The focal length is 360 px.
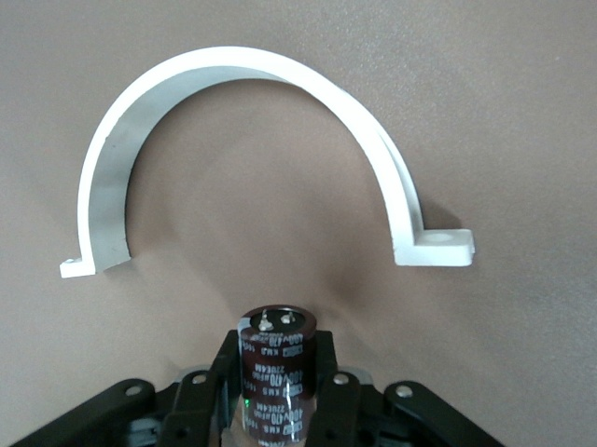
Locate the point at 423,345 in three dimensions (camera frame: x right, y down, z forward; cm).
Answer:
(5.4, 5.2, 15.9)

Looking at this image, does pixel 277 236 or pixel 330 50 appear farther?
pixel 277 236

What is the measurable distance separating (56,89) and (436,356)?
24.1 centimetres

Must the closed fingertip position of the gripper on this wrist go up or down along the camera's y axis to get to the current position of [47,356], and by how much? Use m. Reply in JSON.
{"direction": "down", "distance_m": 0.027}

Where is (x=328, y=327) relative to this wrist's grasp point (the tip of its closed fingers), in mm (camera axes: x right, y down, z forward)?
(23, -15, 8)

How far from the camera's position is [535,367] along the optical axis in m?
0.145

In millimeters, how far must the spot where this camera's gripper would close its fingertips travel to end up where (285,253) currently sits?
50

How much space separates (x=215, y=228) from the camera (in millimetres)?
183

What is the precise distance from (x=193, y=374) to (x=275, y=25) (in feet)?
0.466

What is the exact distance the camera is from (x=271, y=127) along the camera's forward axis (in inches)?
6.40

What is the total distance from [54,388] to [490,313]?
0.282 m

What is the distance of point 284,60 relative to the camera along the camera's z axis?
0.135 m

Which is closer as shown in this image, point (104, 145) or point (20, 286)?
point (104, 145)

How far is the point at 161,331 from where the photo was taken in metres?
0.208

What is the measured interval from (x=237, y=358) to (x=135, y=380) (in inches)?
1.54

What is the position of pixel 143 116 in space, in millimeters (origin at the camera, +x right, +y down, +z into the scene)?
(-75, -53, 171)

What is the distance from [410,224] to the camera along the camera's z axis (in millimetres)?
128

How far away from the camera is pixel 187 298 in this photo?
0.646 ft

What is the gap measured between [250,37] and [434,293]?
0.449ft

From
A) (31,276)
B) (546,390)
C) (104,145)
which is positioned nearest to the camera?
(546,390)

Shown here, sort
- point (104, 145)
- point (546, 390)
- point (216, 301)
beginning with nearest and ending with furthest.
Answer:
1. point (546, 390)
2. point (104, 145)
3. point (216, 301)

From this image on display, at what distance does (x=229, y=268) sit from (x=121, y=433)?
0.092 meters

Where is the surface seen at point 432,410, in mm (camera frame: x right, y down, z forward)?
(37, 51, 101)

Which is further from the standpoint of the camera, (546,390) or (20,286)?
(20,286)

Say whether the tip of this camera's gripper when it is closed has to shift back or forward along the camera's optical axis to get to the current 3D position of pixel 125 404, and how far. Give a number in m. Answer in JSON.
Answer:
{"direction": "back", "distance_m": 0.062}

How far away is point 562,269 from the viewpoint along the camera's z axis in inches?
5.34

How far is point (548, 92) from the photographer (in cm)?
12.7
